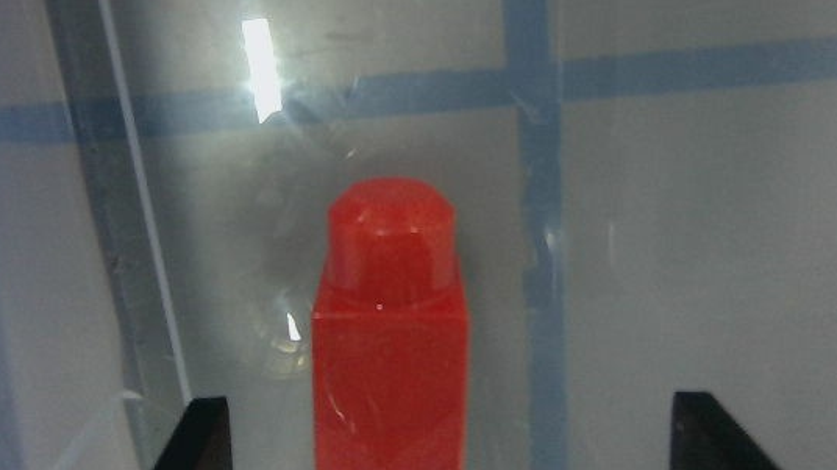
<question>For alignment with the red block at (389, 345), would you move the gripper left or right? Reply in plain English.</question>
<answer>Relative to the gripper, the red block at (389, 345) is on the left.</answer>
